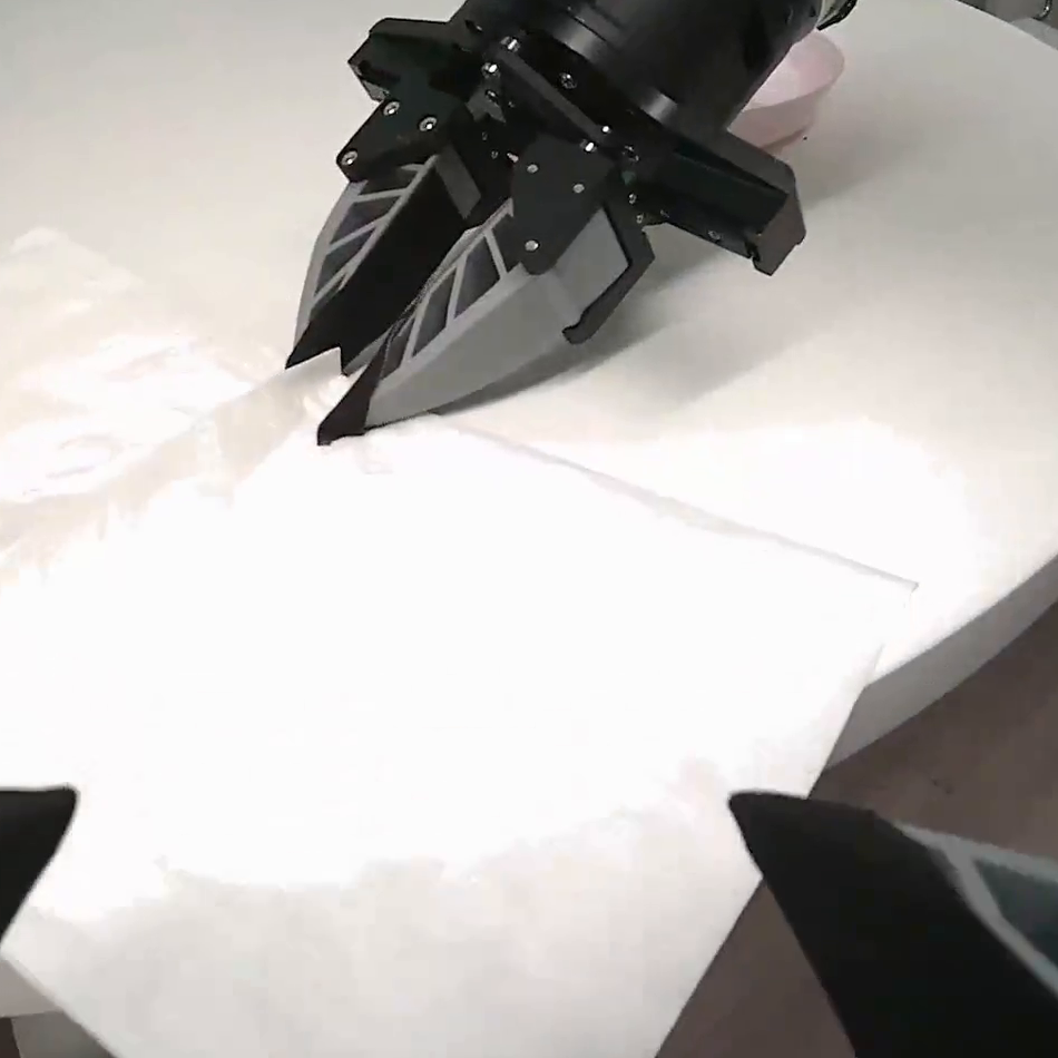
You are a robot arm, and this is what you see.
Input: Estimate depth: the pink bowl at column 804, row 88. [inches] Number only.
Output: 16.5
